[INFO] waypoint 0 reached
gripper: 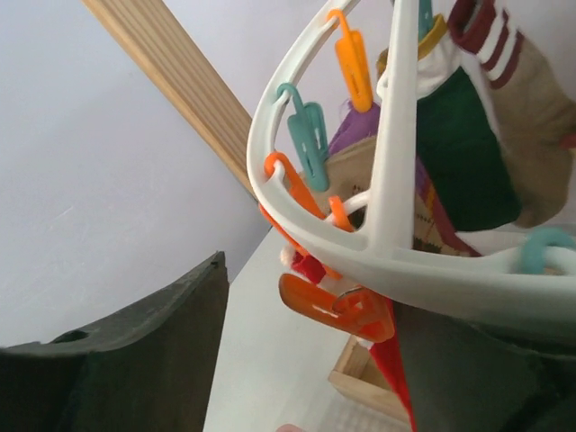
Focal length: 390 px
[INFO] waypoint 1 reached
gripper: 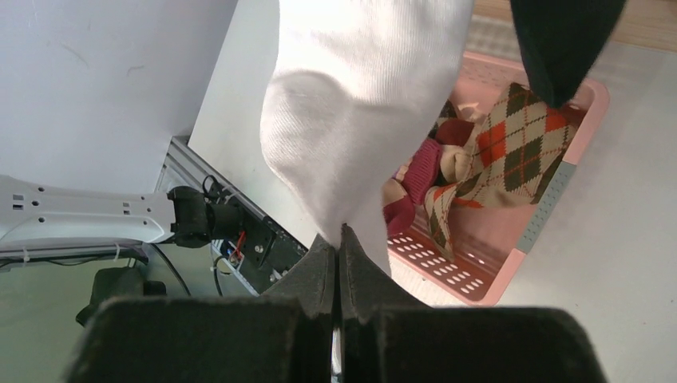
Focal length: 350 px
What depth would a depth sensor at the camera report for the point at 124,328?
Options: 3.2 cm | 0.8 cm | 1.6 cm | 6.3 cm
3.2 cm

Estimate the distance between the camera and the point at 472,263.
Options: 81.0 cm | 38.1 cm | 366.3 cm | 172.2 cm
38.1 cm

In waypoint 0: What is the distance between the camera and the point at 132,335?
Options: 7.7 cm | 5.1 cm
7.7 cm

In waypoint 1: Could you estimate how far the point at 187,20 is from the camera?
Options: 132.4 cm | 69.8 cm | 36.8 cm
69.8 cm

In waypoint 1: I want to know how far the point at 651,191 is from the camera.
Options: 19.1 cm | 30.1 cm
30.1 cm

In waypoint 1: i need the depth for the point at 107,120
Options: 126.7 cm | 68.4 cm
68.4 cm

